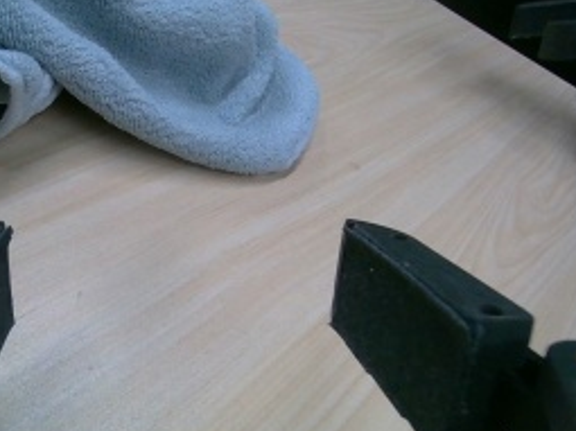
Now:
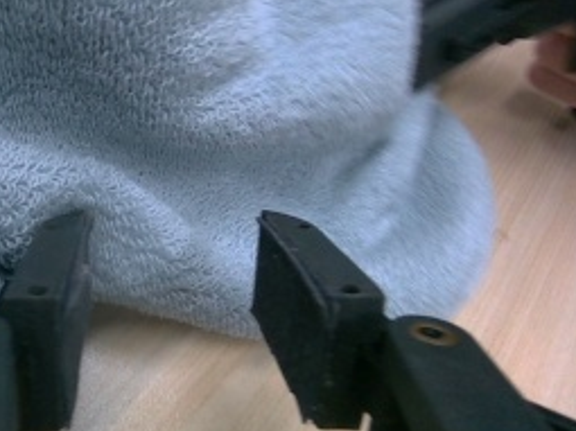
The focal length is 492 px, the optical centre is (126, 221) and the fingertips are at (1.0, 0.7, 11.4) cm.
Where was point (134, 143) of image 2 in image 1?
[99, 25]
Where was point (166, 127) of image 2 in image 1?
[115, 12]
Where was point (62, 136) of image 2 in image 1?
[61, 17]
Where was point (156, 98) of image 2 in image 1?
out of view
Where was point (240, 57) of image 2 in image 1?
out of view
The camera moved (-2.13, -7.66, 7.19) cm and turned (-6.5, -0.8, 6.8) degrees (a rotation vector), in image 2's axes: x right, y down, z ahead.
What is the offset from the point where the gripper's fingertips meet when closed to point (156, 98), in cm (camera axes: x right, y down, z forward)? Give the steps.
In image 1: out of view, so can't triangulate
Depth by eye ~ 12.0 cm
Right of the camera = (x - centre x) * depth / focal length = (156 - 126) * 12.0 / 492 = 0.7 cm
Down from the camera = (y - centre y) * depth / focal length = (98 - 221) * 12.0 / 492 = -3.0 cm
From the fingertips = (right, down, depth) - fingertips = (0.7, -3.0, 12.0) - (1.0, 0.7, 11.4) = (-0.3, -3.7, 0.6) cm
Between the fingers? no
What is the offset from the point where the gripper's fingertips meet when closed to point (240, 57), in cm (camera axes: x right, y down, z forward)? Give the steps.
In image 1: out of view, so can't triangulate
Depth by eye ~ 12.7 cm
Right of the camera = (x - centre x) * depth / focal length = (240 - 126) * 12.7 / 492 = 2.9 cm
Down from the camera = (y - centre y) * depth / focal length = (57 - 221) * 12.7 / 492 = -4.2 cm
From the fingertips = (right, down, depth) - fingertips = (2.9, -4.2, 12.7) - (1.0, 0.7, 11.4) = (1.9, -4.9, 1.3) cm
Between the fingers? no
